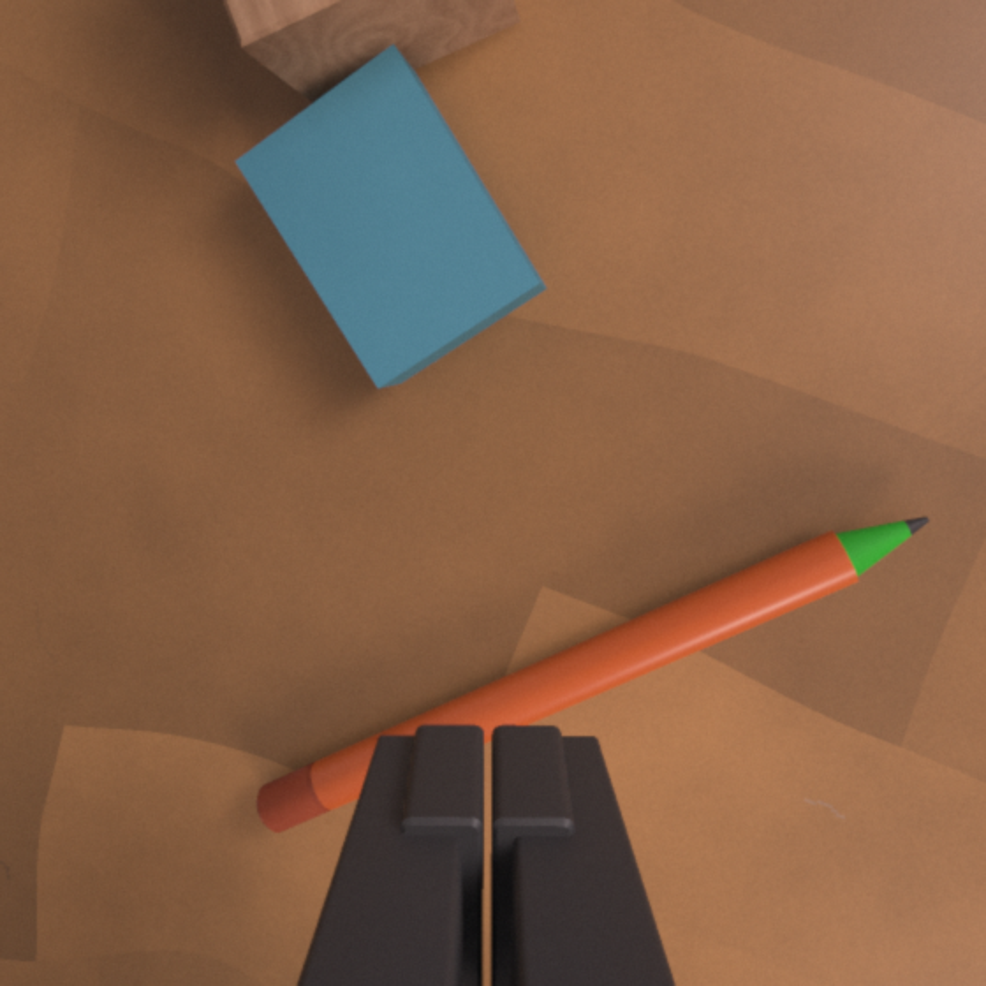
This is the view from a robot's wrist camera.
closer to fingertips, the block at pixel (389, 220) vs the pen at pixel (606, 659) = the pen
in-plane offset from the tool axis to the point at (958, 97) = right 2.8 inches, up 3.3 inches
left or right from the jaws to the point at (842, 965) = right
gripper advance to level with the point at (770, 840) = 2.2 inches
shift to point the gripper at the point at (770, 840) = right 2.0 inches, down 1.6 inches
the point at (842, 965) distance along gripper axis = 2.0 inches
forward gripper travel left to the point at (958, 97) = 2.5 inches
